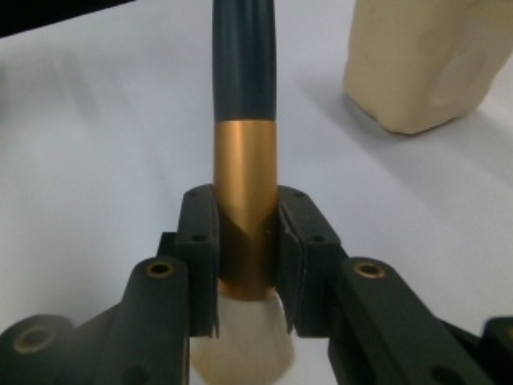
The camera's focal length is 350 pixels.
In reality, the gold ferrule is 0.013m wide.
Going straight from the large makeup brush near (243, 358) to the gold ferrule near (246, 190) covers 0.037m.
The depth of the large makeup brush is 0.077m.
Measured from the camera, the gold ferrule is 0.076m away.
